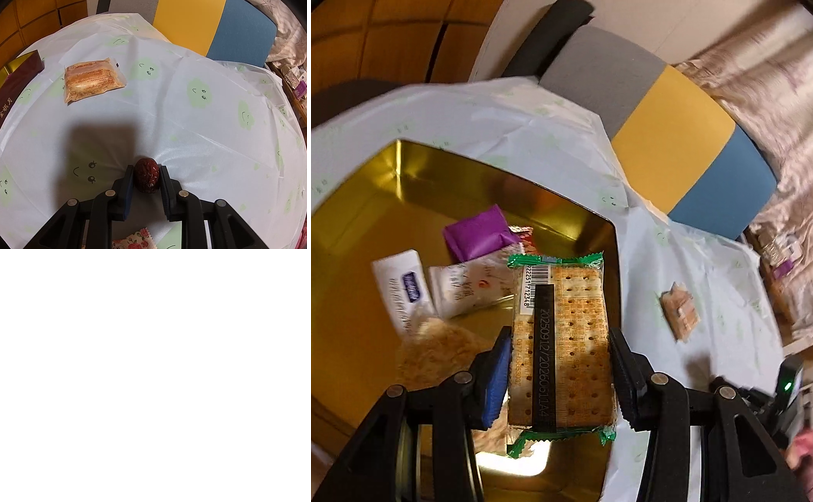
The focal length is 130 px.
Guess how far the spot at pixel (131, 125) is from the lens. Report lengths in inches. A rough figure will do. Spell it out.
Five inches
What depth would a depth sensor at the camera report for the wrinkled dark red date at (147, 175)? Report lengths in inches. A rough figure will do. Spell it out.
Four inches
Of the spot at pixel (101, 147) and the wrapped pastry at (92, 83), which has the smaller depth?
The spot at pixel (101, 147)
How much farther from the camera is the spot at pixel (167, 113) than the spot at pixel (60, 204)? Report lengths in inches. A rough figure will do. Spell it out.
Three inches
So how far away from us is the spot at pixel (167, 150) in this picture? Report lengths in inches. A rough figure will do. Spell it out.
Five inches
